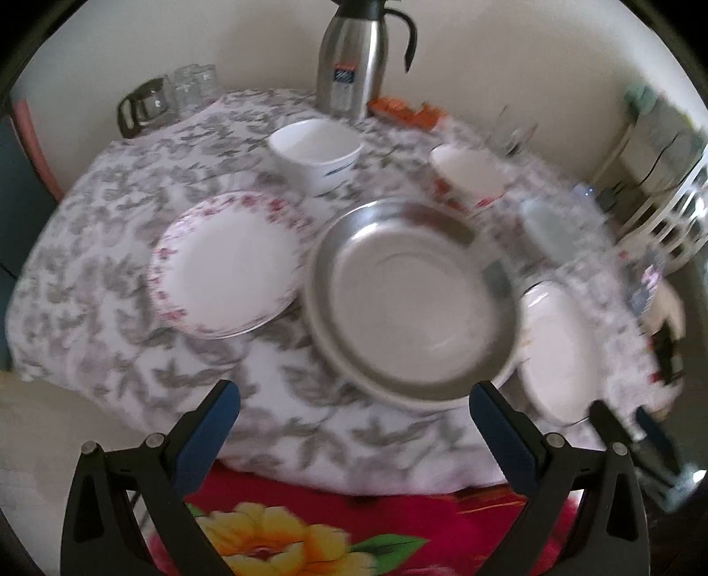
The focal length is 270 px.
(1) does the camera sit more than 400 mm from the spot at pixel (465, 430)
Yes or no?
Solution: no
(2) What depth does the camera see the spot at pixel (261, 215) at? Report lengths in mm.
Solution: 295
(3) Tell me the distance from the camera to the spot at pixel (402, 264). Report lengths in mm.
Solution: 296
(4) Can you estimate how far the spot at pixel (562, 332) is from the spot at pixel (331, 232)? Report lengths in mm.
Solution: 330
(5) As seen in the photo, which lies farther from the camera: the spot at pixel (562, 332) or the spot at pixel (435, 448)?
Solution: spot at pixel (562, 332)
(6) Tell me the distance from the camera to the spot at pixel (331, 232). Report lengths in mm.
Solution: 267
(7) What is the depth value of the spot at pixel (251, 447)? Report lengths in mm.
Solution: 199
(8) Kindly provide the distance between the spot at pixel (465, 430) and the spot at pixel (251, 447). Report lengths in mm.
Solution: 199
